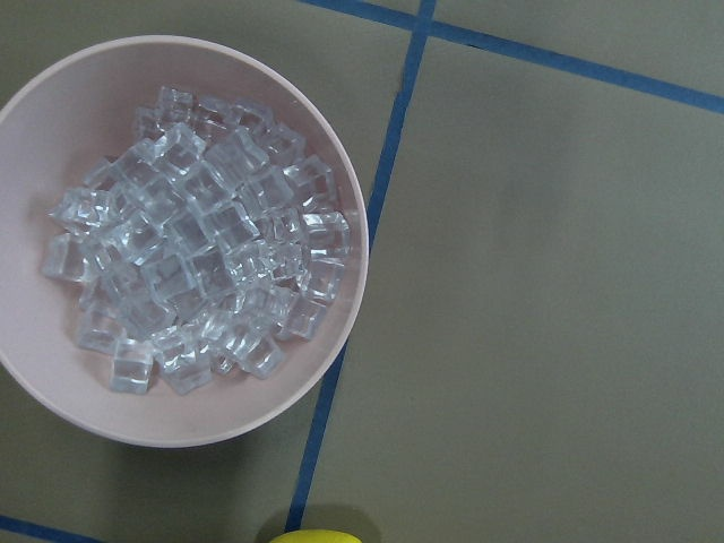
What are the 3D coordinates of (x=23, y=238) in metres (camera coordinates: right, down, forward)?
(-0.189, -0.018, 0.290)

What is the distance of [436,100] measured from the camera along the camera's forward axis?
34.4 centimetres

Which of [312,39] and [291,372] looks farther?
[312,39]

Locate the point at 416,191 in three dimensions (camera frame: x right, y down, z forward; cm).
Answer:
(3.6, -5.2, 34.9)

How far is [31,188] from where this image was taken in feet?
0.944

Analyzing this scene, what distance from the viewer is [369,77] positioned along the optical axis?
0.344 meters

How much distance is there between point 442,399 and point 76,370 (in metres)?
0.227

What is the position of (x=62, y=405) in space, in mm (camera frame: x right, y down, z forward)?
(-151, 68, 263)

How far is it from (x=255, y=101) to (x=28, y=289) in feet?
0.540

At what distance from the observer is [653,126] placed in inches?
13.59

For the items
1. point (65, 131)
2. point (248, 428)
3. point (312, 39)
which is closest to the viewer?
point (248, 428)

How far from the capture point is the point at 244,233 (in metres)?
0.295

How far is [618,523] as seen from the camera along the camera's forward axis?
36.5 cm

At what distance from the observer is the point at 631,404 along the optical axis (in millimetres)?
359

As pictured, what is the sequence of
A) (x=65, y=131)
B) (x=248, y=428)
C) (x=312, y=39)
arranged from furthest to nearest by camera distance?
(x=312, y=39)
(x=65, y=131)
(x=248, y=428)

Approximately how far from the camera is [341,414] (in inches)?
14.16

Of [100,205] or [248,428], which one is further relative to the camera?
[100,205]

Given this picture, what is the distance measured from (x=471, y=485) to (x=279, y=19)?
340mm

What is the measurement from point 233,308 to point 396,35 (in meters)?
0.204

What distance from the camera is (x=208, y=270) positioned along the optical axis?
0.296m

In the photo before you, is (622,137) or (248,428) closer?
(248,428)

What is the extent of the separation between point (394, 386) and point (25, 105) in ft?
0.875

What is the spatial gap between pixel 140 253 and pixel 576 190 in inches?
10.89
